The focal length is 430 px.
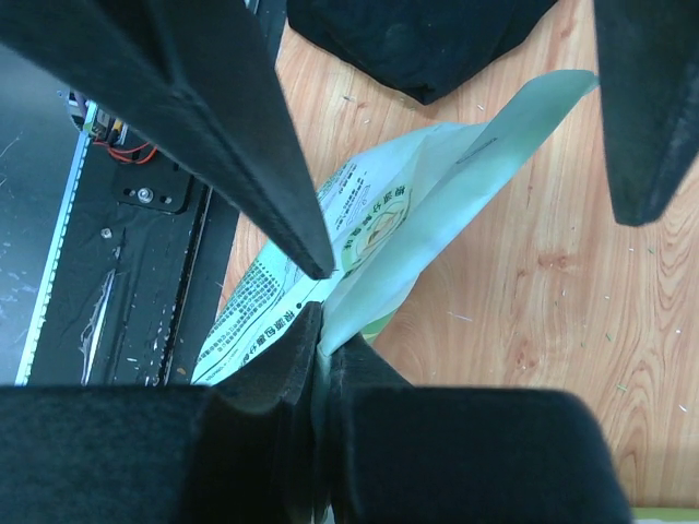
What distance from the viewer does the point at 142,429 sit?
0.102ft

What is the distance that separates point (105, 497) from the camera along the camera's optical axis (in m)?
0.028

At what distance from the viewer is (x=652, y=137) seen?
8.0 cm

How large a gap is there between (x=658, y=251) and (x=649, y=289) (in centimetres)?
3.5

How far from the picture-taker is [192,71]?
68 millimetres

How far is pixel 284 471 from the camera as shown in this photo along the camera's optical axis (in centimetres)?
5.8

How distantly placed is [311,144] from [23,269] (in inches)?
11.48

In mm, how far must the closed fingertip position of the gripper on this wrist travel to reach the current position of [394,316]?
232

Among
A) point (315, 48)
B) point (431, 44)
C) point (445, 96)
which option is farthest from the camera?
point (315, 48)

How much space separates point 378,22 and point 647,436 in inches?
16.30

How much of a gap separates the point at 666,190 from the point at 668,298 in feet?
1.155

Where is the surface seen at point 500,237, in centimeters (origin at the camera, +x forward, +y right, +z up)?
(37.4, 13.6, 1.9)

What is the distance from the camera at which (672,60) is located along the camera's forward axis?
70mm

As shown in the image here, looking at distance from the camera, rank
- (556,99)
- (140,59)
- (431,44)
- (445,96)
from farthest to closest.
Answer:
(445,96), (431,44), (556,99), (140,59)

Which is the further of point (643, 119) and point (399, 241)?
point (399, 241)

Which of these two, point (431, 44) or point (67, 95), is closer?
point (431, 44)

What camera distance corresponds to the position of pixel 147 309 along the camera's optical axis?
0.384 m

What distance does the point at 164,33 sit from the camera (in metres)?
0.062

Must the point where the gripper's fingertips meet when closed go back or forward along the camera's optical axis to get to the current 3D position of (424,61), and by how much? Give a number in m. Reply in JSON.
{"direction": "forward", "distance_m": 0.195}

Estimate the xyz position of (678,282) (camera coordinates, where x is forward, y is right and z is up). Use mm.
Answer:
(364, 288, -20)

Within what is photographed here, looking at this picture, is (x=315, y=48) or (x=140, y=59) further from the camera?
(x=315, y=48)

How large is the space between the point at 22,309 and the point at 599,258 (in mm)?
522

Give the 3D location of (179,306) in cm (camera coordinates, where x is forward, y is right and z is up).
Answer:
(39.0, -15.3, -4.3)

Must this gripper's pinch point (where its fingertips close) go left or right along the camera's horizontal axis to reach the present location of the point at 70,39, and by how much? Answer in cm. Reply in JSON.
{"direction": "left", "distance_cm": 3.2}

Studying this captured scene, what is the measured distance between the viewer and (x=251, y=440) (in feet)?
0.152

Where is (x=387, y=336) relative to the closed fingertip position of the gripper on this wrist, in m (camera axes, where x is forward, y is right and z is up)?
(0.223, 0.042, -0.048)

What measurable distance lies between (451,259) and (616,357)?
0.164m
